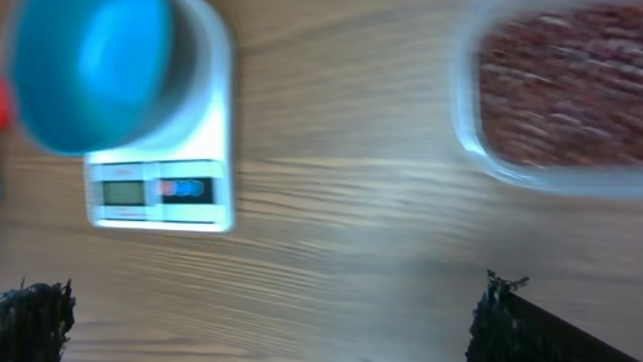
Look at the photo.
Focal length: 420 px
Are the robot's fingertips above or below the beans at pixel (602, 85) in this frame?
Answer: below
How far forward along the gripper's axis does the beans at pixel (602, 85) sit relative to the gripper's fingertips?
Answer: 15 centimetres
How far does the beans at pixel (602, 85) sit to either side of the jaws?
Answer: 18 centimetres right
